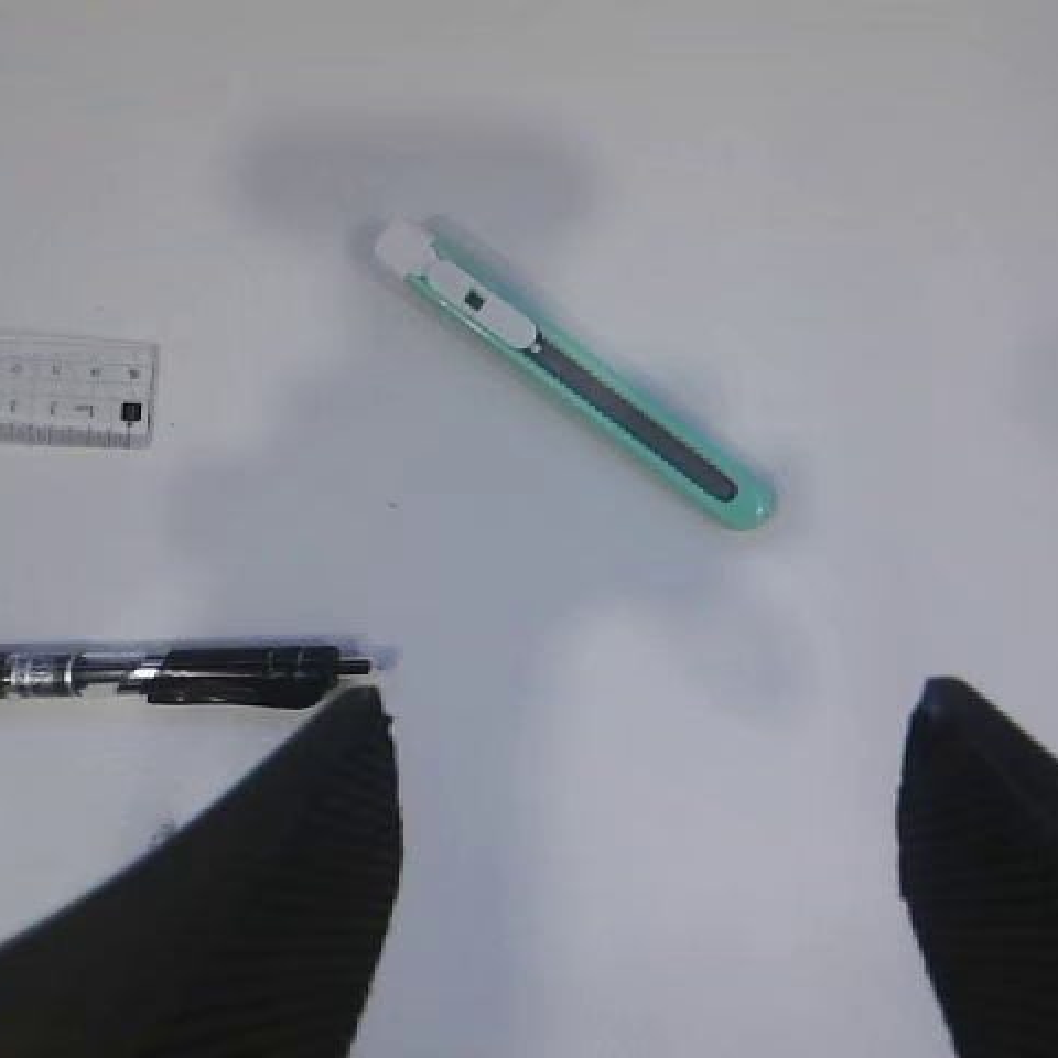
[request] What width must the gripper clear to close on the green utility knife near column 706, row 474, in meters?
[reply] 0.015 meters
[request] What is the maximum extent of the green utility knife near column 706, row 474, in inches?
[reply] 5.1 inches
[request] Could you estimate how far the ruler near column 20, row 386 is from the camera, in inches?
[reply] 11.7 inches
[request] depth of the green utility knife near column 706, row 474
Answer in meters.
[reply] 0.290 meters
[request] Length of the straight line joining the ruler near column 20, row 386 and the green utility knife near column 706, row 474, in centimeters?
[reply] 18.9 centimeters
